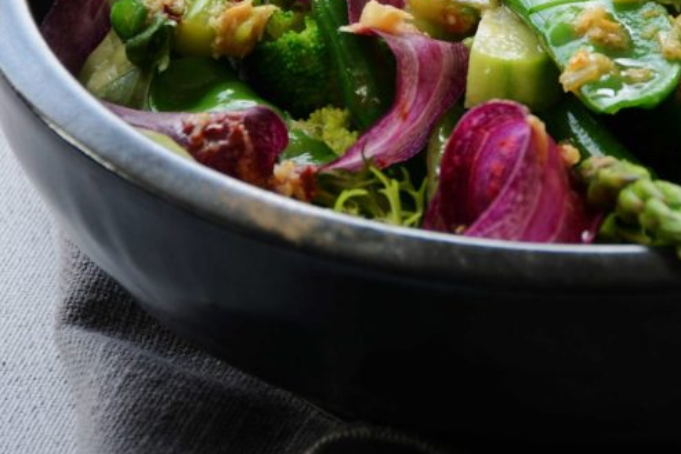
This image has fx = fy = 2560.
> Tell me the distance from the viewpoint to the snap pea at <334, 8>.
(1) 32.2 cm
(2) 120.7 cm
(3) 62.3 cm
3
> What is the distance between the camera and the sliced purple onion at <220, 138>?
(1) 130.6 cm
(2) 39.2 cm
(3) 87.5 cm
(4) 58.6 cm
4
